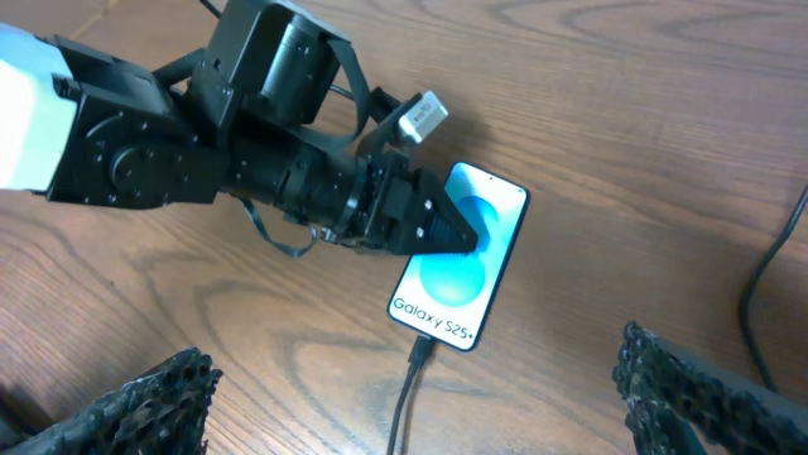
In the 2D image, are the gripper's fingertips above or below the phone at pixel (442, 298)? below
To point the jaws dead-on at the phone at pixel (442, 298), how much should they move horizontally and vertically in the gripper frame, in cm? 3 to the right, 13 down
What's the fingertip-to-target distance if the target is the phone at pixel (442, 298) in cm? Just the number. 25
